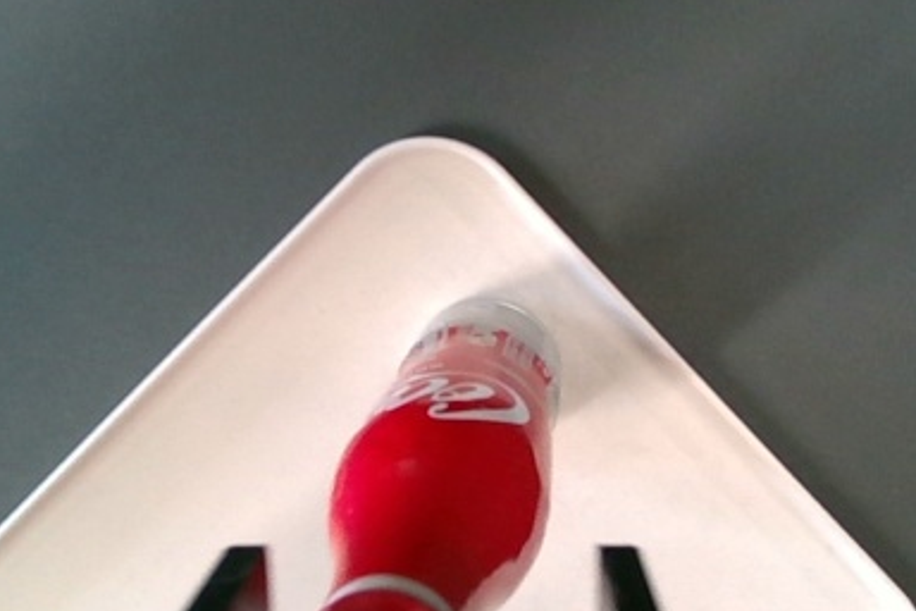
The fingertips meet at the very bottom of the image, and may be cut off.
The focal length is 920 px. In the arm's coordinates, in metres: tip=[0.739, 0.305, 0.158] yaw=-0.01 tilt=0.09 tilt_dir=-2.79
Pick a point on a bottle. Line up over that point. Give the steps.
Bottle: at (437, 500)
Where the gripper would land: (420, 589)
Error right in the picture ≈ 0.000 m
Error up in the picture ≈ 0.007 m
Picture right, in the arm's axes = (cos(yaw), sin(yaw)) = (cos(-0.01), sin(-0.01)) = (1.000, -0.010)
Picture up, in the arm's axes = (-sin(yaw), cos(yaw)) = (0.010, 1.000)
Move = error right × picture right + error up × picture up = 0.000 × (1.000, -0.010) + 0.007 × (0.010, 1.000) = (0.000, 0.007) m
New position = tip + move = (0.739, 0.305) + (0.000, 0.007) = (0.739, 0.312) m
Distance to move = √(0.000² + 0.007²) = 0.007 m
Lined up before moving (within 0.02 m)? 0.007 < 0.02, so yes
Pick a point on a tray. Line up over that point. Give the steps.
Tray: at (220, 449)
Where the gripper would land: (420, 589)
Error right in the picture ≈ -0.101 m
Error up in the picture ≈ -0.038 m, after correcting for the viewing angle (in raw pixels, the point is above the landing spot)
Picture right, in the arm's axes = (cos(yaw), sin(yaw)) = (cos(-0.01), sin(-0.01)) = (1.000, -0.010)
Picture up, in the arm's axes = (-sin(yaw), cos(yaw)) = (0.010, 1.000)
Move = error right × picture right + error up × picture up = -0.101 × (1.000, -0.010) + (-0.038) × (0.010, 1.000) = (-0.101, -0.037) m
New position = tip + move = (0.739, 0.305) + (-0.101, -0.037) = (0.638, 0.268) m
Distance to move = √((-0.101)² + (-0.037)²) = 0.108 m
Lined up before moving (within 0.02 m)? 0.108 ≥ 0.02, so no
